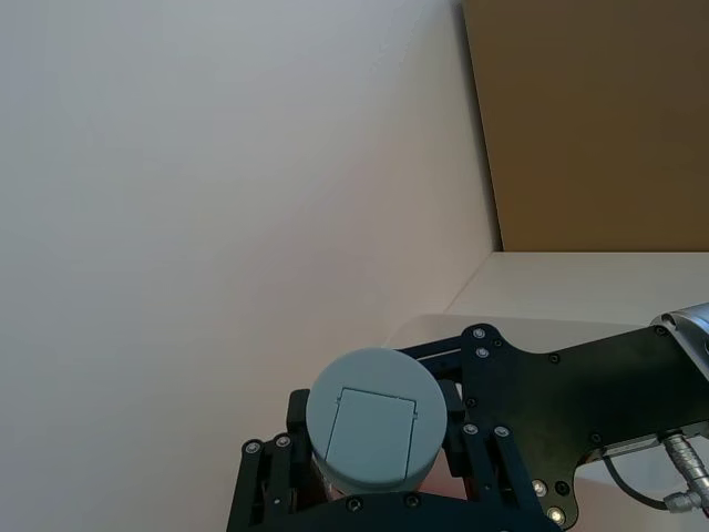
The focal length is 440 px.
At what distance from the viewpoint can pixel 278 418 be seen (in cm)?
48.8

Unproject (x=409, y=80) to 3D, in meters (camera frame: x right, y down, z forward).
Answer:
(0.084, -0.281, 0.684)

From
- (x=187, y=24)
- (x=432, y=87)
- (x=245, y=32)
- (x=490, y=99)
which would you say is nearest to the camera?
(x=187, y=24)

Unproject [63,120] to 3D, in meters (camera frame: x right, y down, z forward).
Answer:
(-0.216, -0.103, 0.319)

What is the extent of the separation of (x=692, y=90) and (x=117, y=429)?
0.869 meters

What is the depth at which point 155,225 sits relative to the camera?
37.5cm

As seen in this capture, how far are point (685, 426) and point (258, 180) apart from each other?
400 millimetres

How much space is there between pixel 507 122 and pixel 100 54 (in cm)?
70.4

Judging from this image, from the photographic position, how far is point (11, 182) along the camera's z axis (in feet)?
0.971

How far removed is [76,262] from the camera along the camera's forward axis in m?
0.328

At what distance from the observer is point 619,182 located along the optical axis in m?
0.767

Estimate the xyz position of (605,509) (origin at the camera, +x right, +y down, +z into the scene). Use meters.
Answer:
(0.188, 0.188, 0.326)

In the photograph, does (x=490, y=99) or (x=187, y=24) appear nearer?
(x=187, y=24)

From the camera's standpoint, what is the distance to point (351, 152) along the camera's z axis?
1.896 ft

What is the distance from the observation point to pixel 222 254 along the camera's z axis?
427mm

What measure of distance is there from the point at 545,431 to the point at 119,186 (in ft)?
1.134

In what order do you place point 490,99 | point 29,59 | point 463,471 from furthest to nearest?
1. point 490,99
2. point 29,59
3. point 463,471

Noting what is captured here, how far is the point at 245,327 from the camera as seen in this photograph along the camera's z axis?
45.0cm

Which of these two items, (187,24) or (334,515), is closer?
(334,515)

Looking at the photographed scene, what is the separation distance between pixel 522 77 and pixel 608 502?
697mm

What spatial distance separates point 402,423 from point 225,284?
0.308 meters

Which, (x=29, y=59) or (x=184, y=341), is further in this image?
(x=184, y=341)

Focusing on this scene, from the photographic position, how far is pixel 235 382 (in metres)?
0.441
